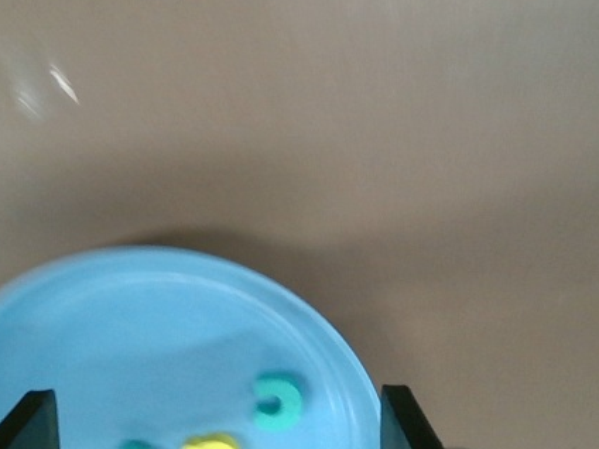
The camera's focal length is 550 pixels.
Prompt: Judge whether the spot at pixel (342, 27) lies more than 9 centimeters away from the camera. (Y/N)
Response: Y

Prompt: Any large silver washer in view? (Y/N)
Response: N

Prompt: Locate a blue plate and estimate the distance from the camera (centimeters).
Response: (85, 331), 23.4 centimeters

